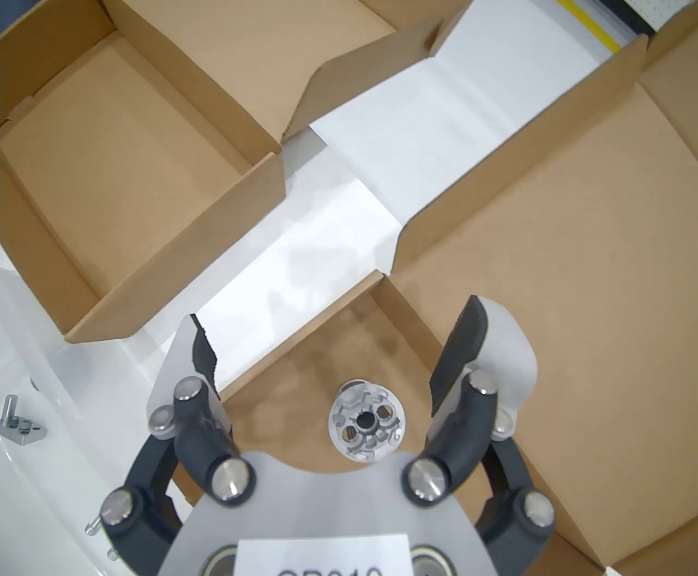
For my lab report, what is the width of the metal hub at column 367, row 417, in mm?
57

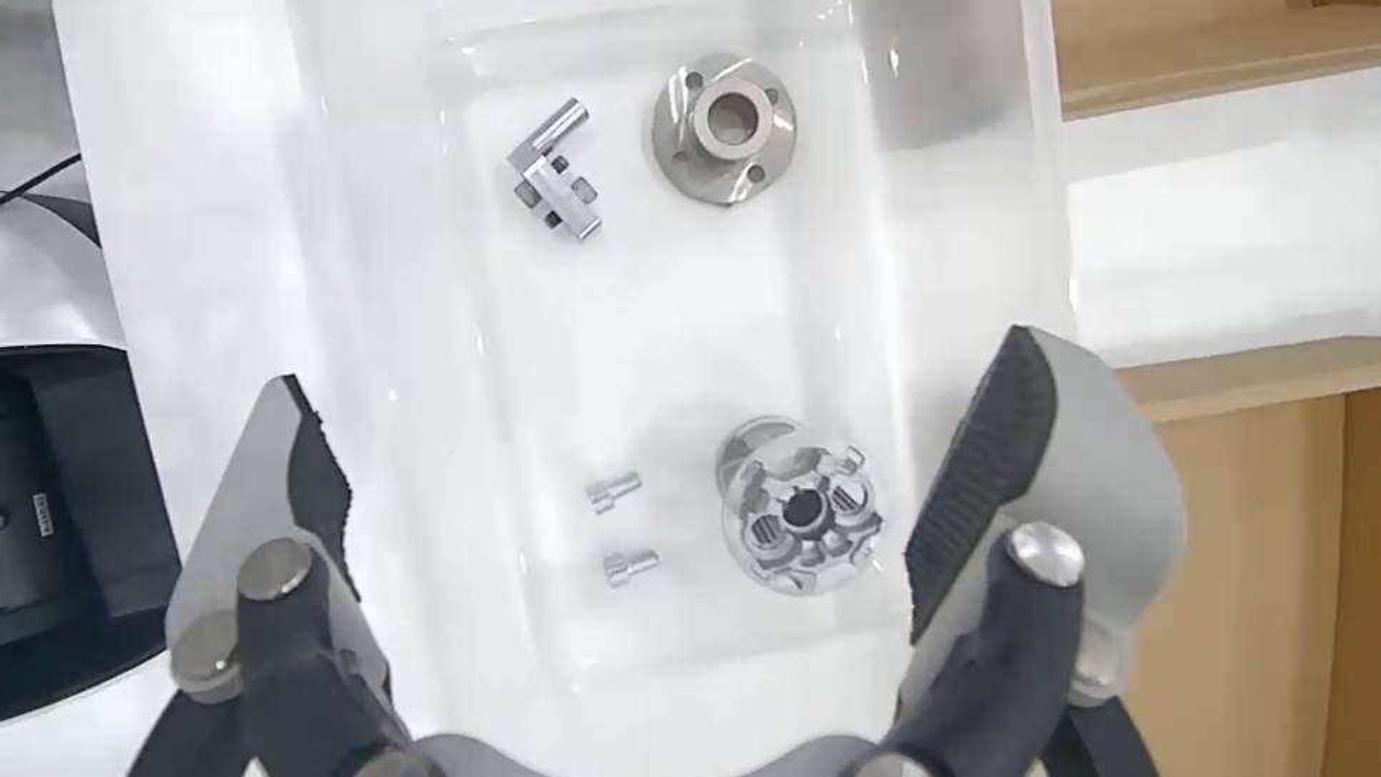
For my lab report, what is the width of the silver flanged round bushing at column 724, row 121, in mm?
57

